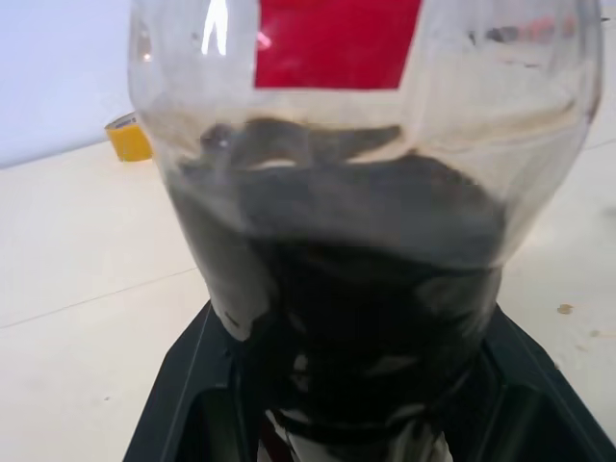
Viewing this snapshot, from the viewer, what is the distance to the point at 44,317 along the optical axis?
0.20 meters

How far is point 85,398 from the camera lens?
0.500 ft

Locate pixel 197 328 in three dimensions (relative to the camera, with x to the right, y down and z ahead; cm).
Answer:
(-2.1, 1.9, 7.3)

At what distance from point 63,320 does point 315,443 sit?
187 mm

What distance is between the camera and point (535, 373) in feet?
0.21

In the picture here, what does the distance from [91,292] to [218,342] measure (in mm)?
182

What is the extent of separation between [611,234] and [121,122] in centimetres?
42.7

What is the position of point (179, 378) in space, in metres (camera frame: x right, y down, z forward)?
(-0.022, 0.025, 0.064)

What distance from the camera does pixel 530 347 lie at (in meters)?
0.07

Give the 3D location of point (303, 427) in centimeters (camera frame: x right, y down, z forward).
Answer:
(-0.1, 3.4, 6.6)

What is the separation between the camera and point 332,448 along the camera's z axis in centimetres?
6.6

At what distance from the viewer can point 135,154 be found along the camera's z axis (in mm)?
384

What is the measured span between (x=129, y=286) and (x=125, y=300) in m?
0.01

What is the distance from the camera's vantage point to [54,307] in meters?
0.21

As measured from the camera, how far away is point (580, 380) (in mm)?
124

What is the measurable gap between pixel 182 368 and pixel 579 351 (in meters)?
0.14

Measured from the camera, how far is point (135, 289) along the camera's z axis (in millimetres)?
211
